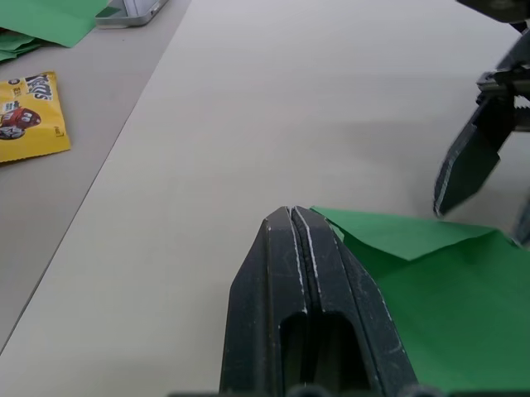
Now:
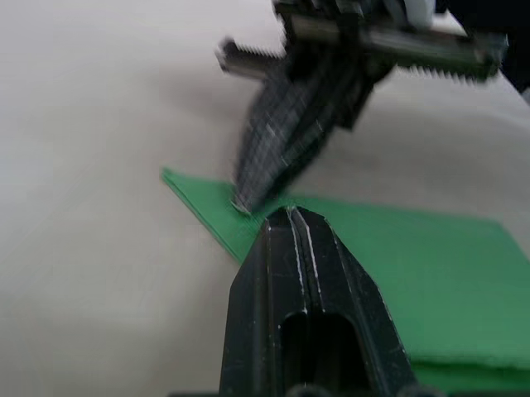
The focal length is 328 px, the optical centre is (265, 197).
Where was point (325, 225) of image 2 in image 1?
on the gripper
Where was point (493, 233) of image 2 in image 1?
out of view
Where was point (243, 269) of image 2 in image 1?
on the gripper
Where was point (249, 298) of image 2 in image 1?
on the gripper
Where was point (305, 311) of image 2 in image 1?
on the gripper
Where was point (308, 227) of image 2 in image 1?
on the gripper
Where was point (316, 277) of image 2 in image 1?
on the gripper
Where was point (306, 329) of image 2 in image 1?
on the gripper
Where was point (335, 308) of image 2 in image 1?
on the gripper
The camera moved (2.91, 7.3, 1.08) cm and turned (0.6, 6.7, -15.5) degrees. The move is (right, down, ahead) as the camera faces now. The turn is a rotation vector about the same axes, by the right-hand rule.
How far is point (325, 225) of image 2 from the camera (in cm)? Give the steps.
In image 1: it moves with the camera, so can't triangulate
Estimated depth ≈ 7.8 cm
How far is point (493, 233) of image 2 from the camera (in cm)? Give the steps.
In image 1: out of view, so can't triangulate
Estimated depth ≈ 13.0 cm
